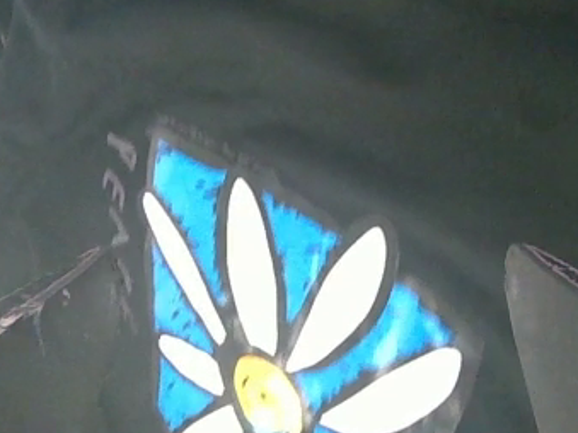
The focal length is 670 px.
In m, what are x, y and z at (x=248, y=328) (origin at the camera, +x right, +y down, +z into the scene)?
(-0.020, 0.054, 0.333)

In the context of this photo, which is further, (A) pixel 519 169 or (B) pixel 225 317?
(B) pixel 225 317

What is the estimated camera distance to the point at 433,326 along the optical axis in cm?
25.5

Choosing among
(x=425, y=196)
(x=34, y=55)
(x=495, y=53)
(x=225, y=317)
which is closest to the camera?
(x=495, y=53)

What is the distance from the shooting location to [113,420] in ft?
1.544

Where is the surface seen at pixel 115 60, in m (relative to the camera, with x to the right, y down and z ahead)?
(-0.087, -0.079, 0.335)

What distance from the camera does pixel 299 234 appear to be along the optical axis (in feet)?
0.953

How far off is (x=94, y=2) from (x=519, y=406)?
0.266 meters

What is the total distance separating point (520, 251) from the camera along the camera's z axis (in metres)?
0.144

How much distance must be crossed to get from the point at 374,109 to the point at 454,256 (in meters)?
0.060

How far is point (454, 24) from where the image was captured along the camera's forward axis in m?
0.212

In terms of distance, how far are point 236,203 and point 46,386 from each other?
202mm

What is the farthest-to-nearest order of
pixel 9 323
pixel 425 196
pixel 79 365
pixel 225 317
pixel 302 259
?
1. pixel 225 317
2. pixel 302 259
3. pixel 425 196
4. pixel 79 365
5. pixel 9 323

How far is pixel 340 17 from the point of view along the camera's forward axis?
0.791ft

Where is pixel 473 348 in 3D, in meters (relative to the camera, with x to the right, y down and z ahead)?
(0.067, 0.048, 0.244)

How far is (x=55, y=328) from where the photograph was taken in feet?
0.384

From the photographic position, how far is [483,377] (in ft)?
0.801

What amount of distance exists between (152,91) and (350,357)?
156 mm

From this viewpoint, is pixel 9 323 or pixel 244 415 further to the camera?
pixel 244 415

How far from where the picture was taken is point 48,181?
1.406 ft

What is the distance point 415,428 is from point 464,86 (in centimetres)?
14.4

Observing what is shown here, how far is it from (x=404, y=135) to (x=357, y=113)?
0.072 ft

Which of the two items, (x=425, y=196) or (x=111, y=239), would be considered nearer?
(x=425, y=196)
